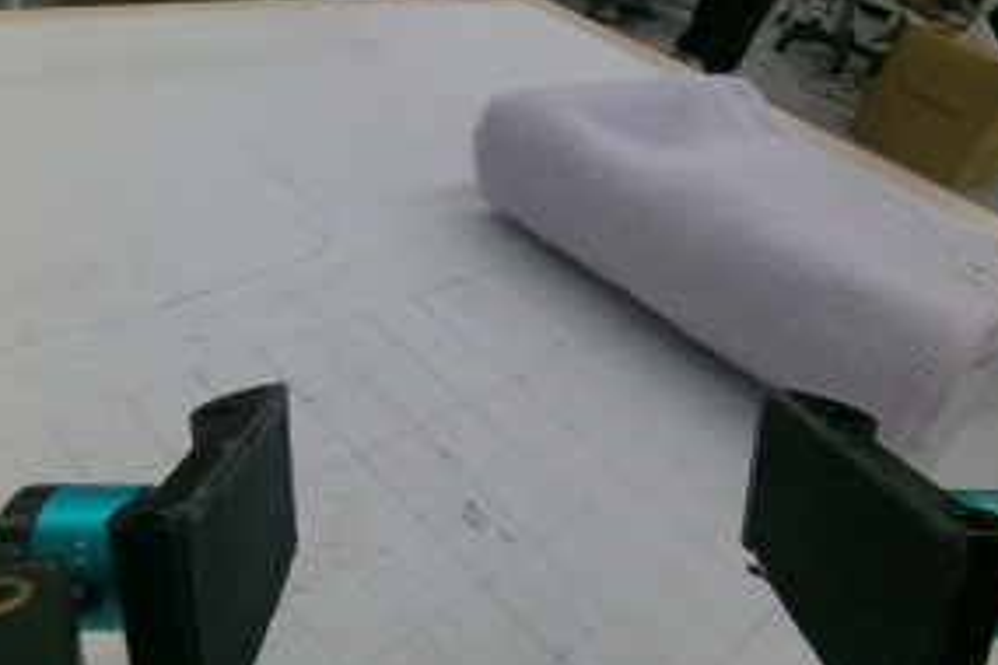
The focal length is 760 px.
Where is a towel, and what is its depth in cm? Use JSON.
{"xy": [831, 285], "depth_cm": 22.1}
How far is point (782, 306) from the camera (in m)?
0.227
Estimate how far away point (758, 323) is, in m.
0.233
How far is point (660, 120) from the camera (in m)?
0.307
